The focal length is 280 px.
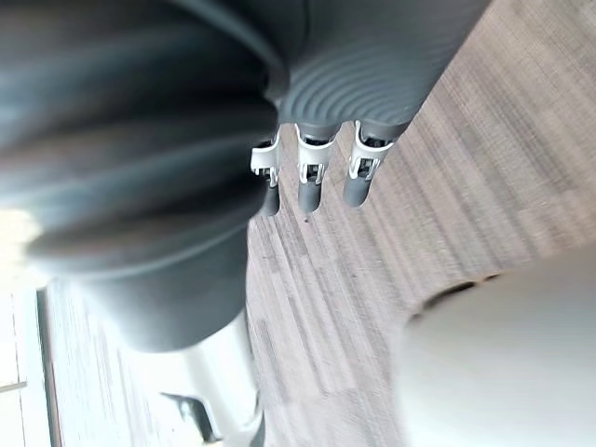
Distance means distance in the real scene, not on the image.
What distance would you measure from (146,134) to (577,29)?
2.194 ft

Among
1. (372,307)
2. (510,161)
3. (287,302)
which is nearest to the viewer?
(510,161)

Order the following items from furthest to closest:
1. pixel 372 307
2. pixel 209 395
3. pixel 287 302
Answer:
pixel 287 302, pixel 372 307, pixel 209 395

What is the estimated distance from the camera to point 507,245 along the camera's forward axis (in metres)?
0.46

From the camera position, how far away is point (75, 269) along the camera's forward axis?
0.166 ft

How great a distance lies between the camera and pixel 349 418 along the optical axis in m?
0.61

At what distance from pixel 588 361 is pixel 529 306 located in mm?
29

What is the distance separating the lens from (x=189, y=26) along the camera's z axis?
42 millimetres

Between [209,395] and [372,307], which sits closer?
[209,395]

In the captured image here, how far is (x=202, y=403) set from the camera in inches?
2.63

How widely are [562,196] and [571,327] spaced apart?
43.3 cm

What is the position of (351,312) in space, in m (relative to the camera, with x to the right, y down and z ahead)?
(0.133, 0.170, 0.618)

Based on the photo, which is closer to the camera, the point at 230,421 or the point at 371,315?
the point at 230,421

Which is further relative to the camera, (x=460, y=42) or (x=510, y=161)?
(x=510, y=161)

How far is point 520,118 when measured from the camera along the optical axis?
45.4 cm

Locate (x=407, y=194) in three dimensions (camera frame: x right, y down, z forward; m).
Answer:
(0.227, -0.079, 0.550)

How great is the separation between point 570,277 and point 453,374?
0.229ft

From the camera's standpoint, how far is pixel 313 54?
62 mm

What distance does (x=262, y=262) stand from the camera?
782mm

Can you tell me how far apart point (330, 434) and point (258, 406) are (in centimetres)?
69.4

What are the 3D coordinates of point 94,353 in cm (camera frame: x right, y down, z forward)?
(-97.4, 59.0, 139.7)

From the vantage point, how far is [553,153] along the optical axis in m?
0.43

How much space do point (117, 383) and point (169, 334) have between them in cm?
153.1
